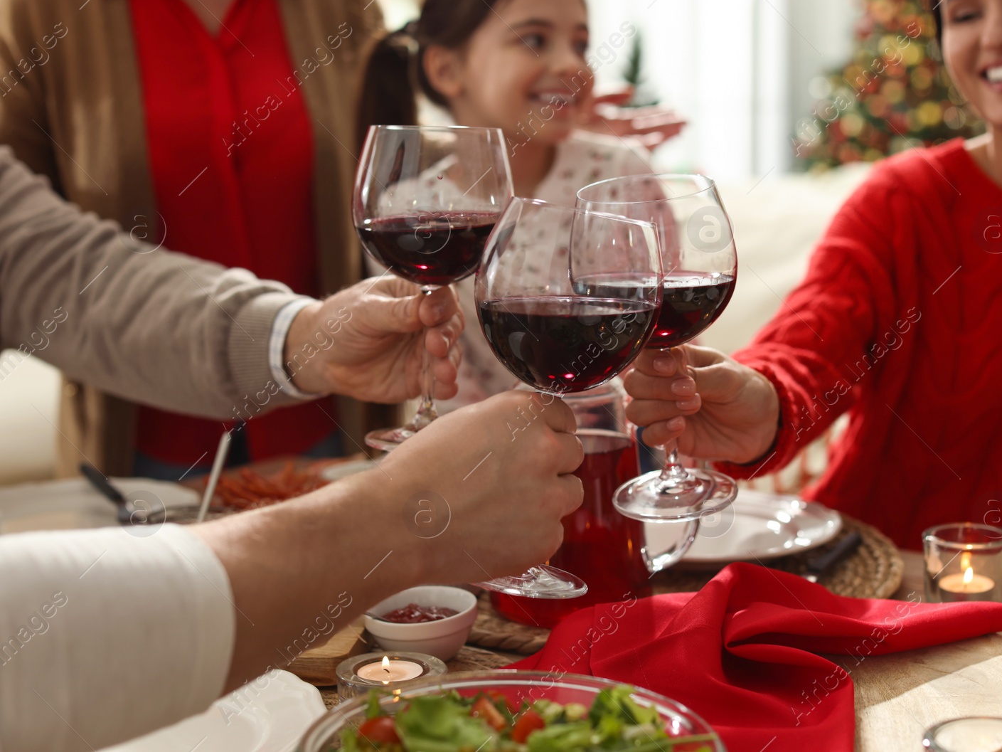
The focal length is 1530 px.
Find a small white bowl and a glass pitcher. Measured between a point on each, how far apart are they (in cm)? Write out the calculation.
Small white bowl: at (428, 632), depth ≈ 116.5 cm
Glass pitcher: at (600, 521), depth ≈ 124.0 cm
Gap in the image plane ≈ 15.3 cm
Depth gap = 124.0 − 116.5 = 7.5 cm
Total distance = √(gap in the image plane² + depth gap²) = √(15.3² + 7.5²) = 17.0 cm
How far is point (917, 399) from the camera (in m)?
1.842
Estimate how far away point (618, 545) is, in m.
1.241
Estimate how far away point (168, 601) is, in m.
0.911
